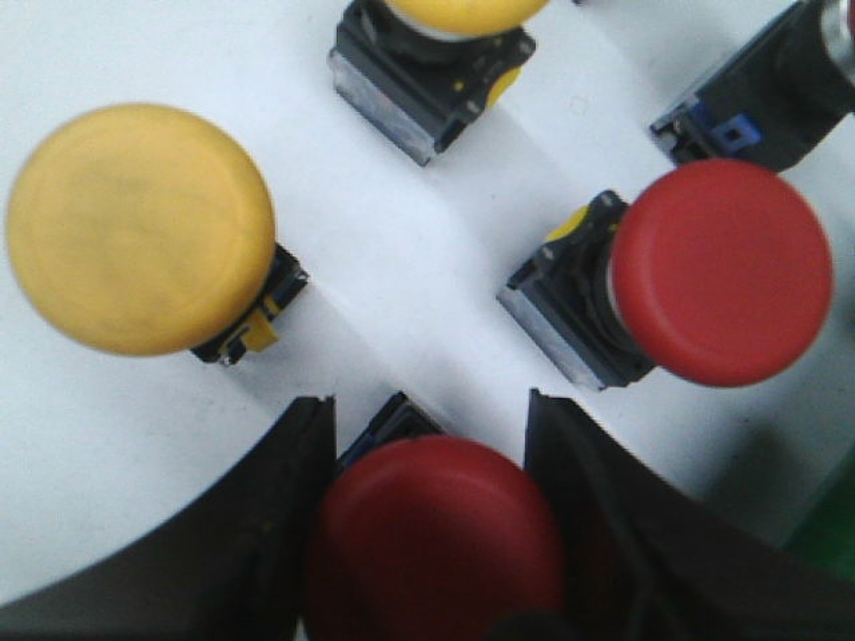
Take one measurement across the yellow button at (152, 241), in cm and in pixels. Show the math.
Real size ≈ 3.7 cm
Edges: (27, 296), (269, 191)
Size in the image = √((269 − 27)² + (296 − 191)²) = 264 px
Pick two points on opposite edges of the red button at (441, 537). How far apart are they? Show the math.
Real size ≈ 3.8 cm
Edges: (311, 537), (559, 537)
Size in the image = 559 − 311 = 248 px
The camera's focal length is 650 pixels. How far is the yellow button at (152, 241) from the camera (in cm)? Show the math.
Distance = focal length × real size ÷ size in the image = 650 × 3.7 ÷ 264 = 9.1 cm
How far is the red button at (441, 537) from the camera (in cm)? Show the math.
Distance = focal length × real size ÷ size in the image = 650 × 3.8 ÷ 248 = 10.0 cm
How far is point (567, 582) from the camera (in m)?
0.098
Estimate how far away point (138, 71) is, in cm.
17.2
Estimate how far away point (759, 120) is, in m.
0.157
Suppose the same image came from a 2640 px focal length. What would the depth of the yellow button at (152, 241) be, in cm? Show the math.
Distance = focal length × real size ÷ size in the image = 2640 × 3.7 ÷ 264 = 37.0 cm
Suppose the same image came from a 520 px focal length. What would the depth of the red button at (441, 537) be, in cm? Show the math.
Distance = focal length × real size ÷ size in the image = 520 × 3.8 ÷ 248 = 8.0 cm
